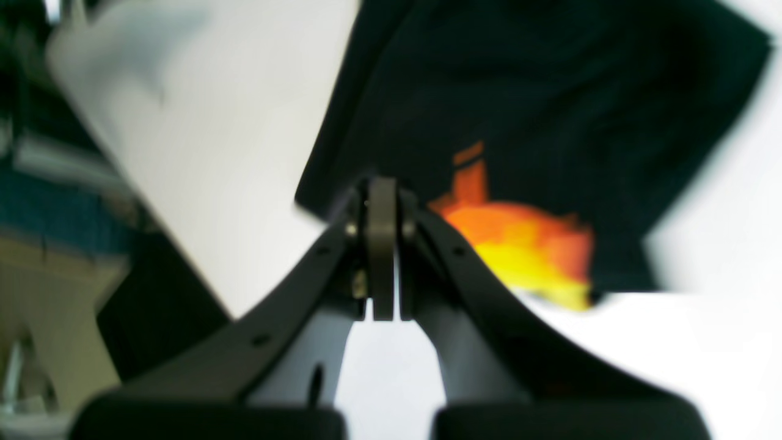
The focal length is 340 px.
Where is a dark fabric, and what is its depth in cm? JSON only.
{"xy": [595, 87], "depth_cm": 17.2}
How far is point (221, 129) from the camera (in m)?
0.27
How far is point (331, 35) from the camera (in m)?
0.24
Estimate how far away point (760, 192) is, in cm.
13.3
